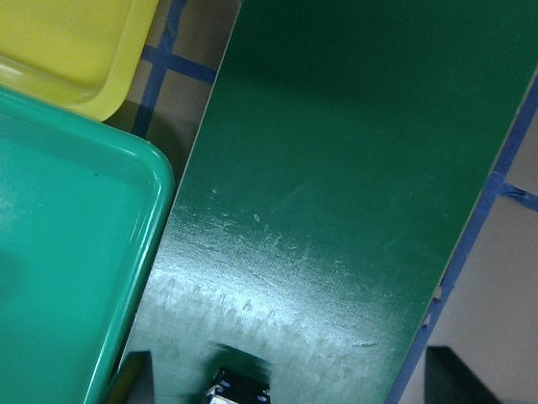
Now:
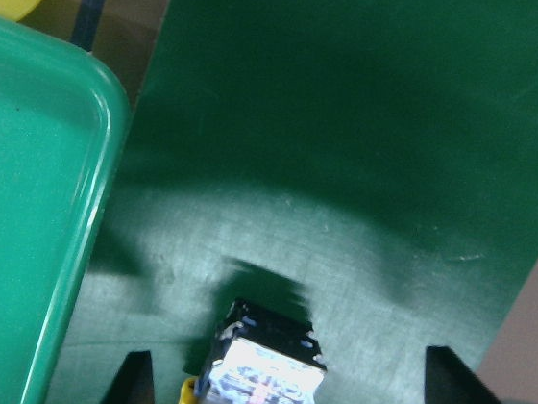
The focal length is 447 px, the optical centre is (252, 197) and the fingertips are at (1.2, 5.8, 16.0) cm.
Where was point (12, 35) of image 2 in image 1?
[98, 130]
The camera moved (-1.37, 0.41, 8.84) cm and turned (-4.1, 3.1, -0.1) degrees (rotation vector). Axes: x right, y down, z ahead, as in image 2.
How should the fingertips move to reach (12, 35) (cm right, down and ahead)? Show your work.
In image 1: (98, 130)
Lens distortion: small
With the camera's turn undone = (98, 130) rotated by (4.1, -3.1, 0.1) degrees = (68, 95)
Parallax in y = 95 − 35 = 60 px
Pixels from centre = 95 − 197 = -102 px
Depth = (focal length × move down − pixels from centre × move ahead) / parallax = (447 × 0.41 − (-102) × 8.84) / 60 = (183.27 − (-901.68)) / 60 = 1084.95 / 60 = 18.1 cm
Right of the camera = (x − centre x) × depth / focal length = (12 − 252) × 18.1 / 447 = -9.7 cm
Down from the camera = (y − centre y) × depth / focal length = (35 − 197) × 18.1 / 447 = -6.6 cm
From the fingertips = (right, down, depth) − fingertips = (-9.7, -6.6, 18.1) − (1.2, 5.8, 16.0) = (-10.9, -12.4, 2.1) cm
Between the fingers? no
